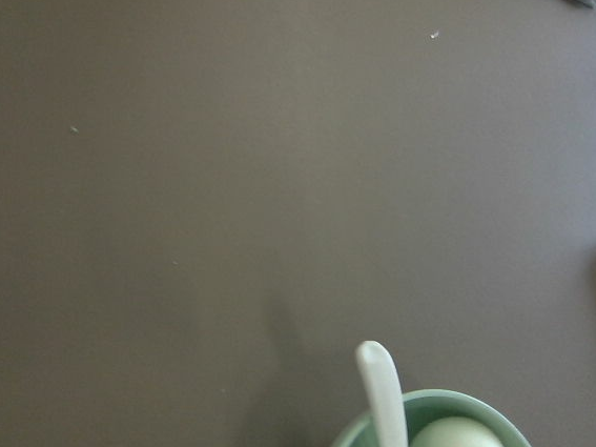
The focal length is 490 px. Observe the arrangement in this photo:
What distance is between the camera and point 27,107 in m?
0.282

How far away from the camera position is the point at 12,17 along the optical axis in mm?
293

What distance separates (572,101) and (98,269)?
39.5 cm

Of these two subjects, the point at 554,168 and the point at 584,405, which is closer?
the point at 584,405

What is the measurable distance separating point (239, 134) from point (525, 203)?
22.1cm

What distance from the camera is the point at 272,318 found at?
0.291m

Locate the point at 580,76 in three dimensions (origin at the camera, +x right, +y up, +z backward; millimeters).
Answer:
(248, 129, -427)

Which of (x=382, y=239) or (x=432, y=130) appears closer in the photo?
(x=382, y=239)

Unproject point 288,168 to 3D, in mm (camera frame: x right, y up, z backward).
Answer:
(-6, 36, -320)

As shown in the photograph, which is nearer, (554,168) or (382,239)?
(382,239)

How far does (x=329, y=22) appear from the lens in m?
0.362

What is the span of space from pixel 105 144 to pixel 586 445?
0.368 metres

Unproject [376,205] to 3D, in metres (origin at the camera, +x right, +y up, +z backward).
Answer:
(0.054, 0.012, -0.332)

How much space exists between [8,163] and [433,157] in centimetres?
27.3

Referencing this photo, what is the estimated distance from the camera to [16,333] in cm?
25.0

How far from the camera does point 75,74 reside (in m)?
0.295

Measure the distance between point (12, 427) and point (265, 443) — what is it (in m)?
0.128

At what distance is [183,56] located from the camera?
32.0 cm

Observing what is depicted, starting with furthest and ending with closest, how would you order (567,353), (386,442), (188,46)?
1. (567,353)
2. (188,46)
3. (386,442)

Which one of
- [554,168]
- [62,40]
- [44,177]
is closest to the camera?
[44,177]

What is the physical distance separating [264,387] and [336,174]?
0.472 ft

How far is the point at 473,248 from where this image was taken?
1.133 feet

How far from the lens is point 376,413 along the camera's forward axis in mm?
235
